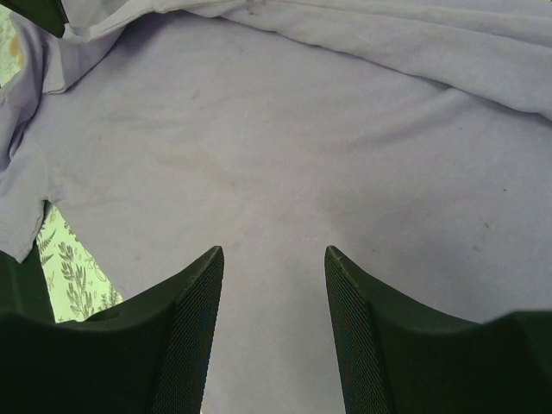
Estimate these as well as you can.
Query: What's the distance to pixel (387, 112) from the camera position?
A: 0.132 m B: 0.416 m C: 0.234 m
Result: C
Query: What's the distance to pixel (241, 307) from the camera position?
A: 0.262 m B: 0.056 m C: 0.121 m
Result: A
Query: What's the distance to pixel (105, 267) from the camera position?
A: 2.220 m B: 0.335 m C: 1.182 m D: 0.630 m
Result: B
